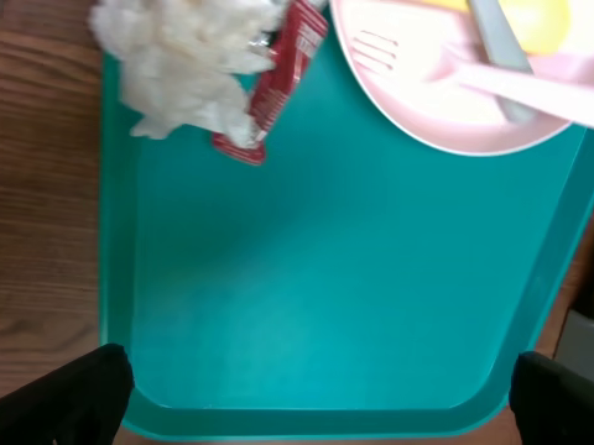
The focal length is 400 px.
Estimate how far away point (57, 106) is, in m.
0.205
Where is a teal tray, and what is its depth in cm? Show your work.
Pixel: (329, 279)
Opposite edges: (100, 236), (578, 236)
Span in pixels = 578 − 100 = 478 px
Physical span ≈ 30.4 cm
Distance = focal length × physical span ÷ span in pixels = 400 × 30.4 ÷ 478 = 25.4 cm
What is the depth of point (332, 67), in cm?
22.0
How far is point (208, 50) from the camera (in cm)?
15.2
